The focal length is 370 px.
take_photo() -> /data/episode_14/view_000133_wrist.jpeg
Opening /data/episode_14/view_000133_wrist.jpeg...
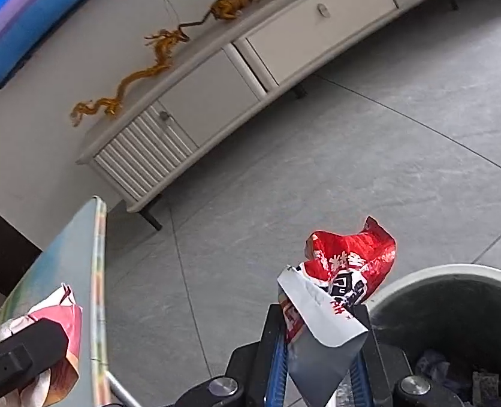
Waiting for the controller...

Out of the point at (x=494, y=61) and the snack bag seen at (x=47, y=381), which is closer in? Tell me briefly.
That would be the snack bag seen at (x=47, y=381).
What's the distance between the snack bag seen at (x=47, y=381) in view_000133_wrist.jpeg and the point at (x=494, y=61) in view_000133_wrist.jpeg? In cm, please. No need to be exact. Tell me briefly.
I'd say 124 cm.
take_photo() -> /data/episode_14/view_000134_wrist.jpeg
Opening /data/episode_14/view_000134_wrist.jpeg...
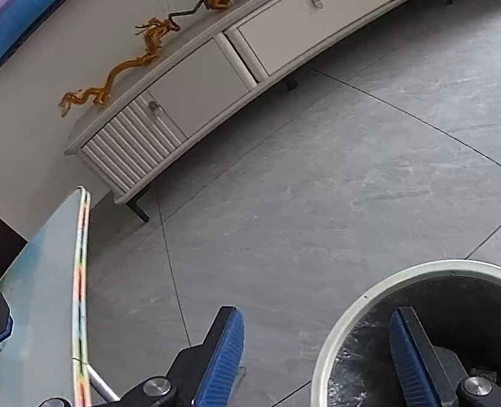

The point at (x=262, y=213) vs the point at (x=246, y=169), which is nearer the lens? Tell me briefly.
The point at (x=262, y=213) is in front.
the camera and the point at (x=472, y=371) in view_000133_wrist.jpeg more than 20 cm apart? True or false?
true
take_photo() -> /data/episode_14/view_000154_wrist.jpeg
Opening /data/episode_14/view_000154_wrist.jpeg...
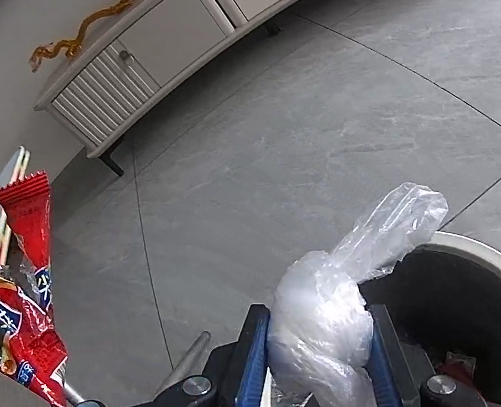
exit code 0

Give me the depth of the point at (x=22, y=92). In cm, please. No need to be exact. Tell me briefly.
Close to 119 cm.
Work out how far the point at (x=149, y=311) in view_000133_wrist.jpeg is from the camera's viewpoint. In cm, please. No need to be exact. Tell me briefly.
The camera is 106 cm from the point at (x=149, y=311) in view_000133_wrist.jpeg.
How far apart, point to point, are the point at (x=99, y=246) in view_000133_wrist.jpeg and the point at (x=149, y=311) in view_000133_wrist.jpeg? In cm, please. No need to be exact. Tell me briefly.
72 cm or so.
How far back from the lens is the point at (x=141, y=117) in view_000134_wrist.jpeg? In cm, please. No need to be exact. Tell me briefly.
I'd estimate 114 cm.
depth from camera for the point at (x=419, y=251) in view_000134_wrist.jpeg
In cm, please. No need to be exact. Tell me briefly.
About 64 cm.
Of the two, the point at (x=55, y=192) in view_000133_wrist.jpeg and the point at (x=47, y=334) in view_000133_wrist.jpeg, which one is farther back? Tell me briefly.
The point at (x=55, y=192) in view_000133_wrist.jpeg is deeper.
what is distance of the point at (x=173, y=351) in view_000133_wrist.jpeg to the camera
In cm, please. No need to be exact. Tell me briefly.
89 cm or so.
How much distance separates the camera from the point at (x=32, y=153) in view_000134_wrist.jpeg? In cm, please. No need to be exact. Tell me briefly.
That's 133 cm.
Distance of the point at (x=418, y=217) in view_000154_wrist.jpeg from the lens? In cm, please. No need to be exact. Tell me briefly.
It's about 14 cm away.
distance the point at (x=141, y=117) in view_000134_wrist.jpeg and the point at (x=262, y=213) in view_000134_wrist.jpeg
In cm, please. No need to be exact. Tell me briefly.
That's roughly 52 cm.
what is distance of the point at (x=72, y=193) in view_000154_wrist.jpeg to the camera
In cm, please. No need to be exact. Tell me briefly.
Estimated at 145 cm.
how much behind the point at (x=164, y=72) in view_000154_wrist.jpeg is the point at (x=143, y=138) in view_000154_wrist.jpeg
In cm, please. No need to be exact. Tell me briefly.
The point at (x=143, y=138) in view_000154_wrist.jpeg sits 21 cm further back.
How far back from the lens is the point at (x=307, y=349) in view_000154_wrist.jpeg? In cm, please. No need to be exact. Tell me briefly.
About 10 cm from the camera.
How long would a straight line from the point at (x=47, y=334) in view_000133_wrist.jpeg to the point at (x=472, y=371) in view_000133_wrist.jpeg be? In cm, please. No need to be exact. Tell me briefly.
Somewhere around 47 cm.
